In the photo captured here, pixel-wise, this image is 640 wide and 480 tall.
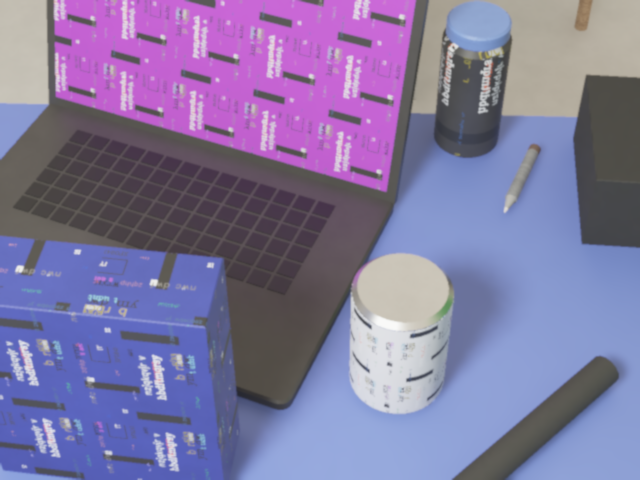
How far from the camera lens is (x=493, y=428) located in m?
0.90

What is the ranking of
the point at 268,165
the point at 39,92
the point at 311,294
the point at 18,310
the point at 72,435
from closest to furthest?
the point at 18,310 < the point at 72,435 < the point at 311,294 < the point at 268,165 < the point at 39,92

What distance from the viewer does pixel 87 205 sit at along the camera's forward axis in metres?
1.05

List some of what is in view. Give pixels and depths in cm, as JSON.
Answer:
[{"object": "can", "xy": [399, 332], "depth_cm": 83.3}, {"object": "marker", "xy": [521, 175], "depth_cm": 107.4}]

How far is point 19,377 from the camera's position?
784 mm

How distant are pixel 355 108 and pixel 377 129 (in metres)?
0.03

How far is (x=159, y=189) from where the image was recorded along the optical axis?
3.482ft

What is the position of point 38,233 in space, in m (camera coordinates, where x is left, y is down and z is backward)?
(0.244, -0.006, -1.026)

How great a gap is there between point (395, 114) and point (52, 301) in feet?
1.27

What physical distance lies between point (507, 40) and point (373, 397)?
1.107ft

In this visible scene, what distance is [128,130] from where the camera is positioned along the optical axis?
1.12m

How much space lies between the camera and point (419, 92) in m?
2.43

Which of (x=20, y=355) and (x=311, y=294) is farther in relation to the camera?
(x=311, y=294)

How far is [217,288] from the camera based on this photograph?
74.5cm

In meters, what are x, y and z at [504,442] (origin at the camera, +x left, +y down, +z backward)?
(-0.135, 0.148, -0.864)

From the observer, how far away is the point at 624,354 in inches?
37.37

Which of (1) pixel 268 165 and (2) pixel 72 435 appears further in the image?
(1) pixel 268 165

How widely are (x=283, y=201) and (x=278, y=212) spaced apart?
0.047ft
